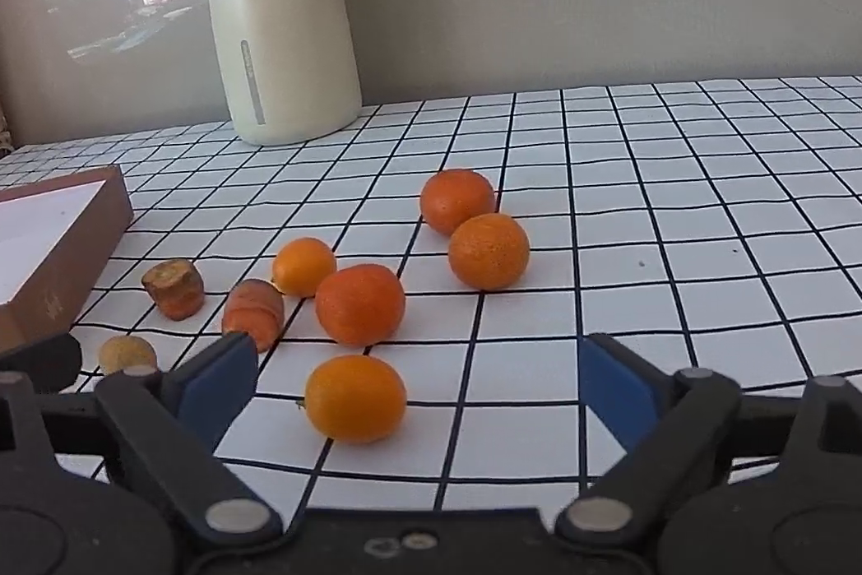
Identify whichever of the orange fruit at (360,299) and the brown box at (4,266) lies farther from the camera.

brown box

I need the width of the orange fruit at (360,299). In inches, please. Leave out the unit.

1.6

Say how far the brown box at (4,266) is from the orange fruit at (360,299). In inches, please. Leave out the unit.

13.0

